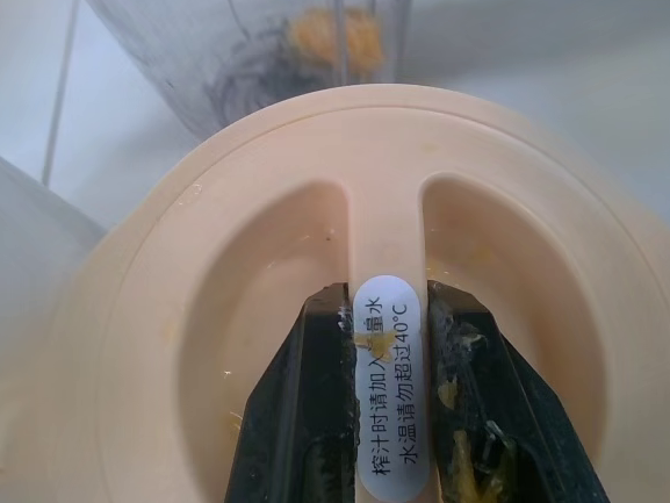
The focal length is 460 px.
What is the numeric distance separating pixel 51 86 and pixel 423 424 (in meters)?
0.276

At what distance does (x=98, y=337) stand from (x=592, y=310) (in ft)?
0.345

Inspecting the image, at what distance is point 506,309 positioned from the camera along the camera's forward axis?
11.0 cm

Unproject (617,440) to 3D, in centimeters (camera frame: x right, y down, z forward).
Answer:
(5.3, 3.5, 8.3)

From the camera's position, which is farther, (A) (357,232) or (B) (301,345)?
(A) (357,232)

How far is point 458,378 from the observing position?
2.74 inches

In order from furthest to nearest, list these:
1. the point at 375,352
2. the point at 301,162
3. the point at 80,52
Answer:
the point at 80,52
the point at 301,162
the point at 375,352

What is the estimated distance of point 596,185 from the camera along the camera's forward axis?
4.06 inches

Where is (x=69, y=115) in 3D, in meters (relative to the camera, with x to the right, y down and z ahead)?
(-0.140, -0.072, 0.242)

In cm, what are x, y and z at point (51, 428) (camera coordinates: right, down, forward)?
(-5.5, 3.4, 8.7)

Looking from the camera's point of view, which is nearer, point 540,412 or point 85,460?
point 540,412

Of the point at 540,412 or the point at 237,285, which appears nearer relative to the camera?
the point at 540,412

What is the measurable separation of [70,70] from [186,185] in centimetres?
20.9

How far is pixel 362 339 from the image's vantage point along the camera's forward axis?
0.084 meters

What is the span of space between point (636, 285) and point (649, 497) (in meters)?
0.041

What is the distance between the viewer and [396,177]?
0.343 feet

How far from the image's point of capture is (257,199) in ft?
0.349

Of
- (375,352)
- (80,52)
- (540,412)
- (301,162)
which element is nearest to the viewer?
(540,412)

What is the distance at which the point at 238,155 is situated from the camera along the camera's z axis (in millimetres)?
111

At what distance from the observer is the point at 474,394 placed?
6.4 cm

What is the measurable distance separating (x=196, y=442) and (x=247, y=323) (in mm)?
29

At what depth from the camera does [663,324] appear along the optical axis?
91mm

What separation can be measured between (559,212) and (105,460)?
0.354ft
